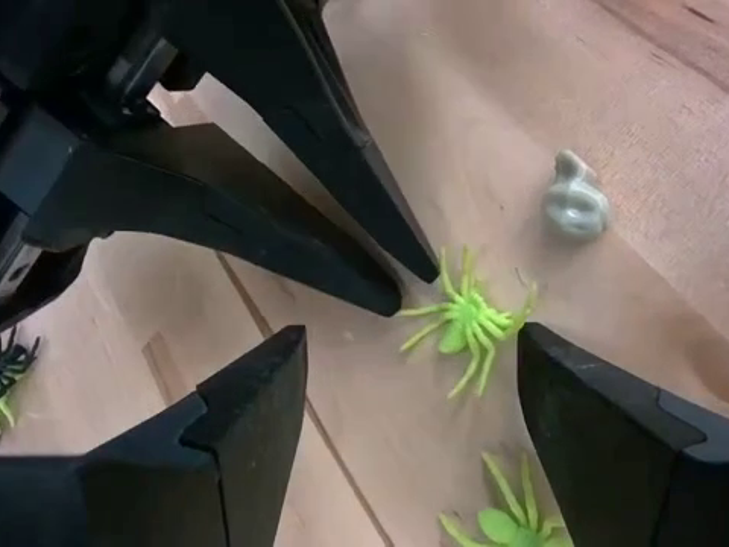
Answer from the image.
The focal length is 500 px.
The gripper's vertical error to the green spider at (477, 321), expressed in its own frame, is 0.4 cm up.
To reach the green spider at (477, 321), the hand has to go right.
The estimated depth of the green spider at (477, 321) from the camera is 11.5 cm.
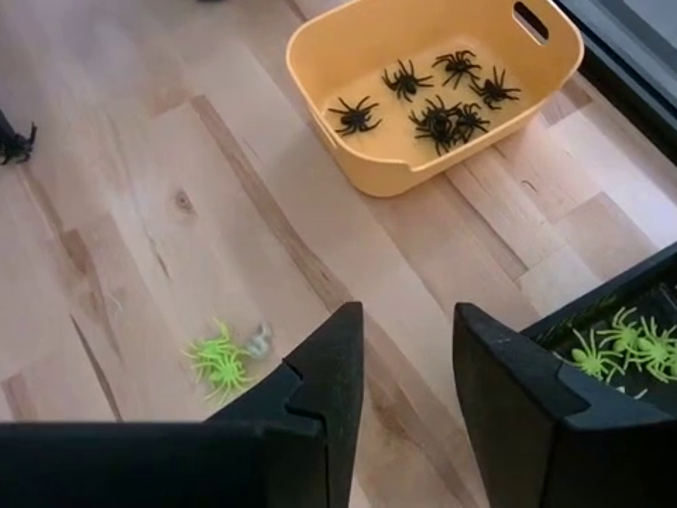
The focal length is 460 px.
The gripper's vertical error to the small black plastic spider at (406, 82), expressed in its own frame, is 5.3 cm up.
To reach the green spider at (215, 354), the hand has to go left.
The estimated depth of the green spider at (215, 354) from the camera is 24.4 cm.
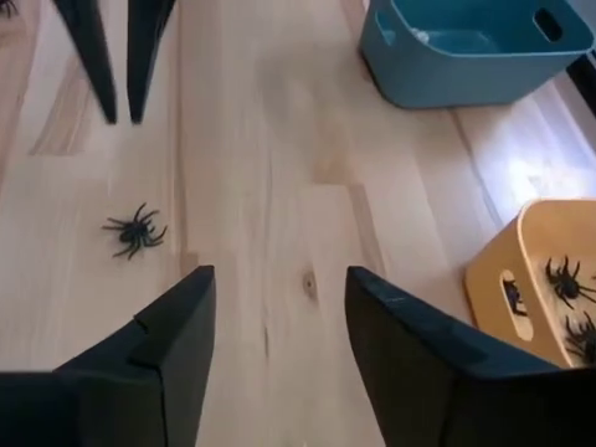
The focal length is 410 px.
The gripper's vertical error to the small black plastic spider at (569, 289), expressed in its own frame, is 7.1 cm down.
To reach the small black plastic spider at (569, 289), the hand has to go right.
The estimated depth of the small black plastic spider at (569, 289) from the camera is 24.5 cm.
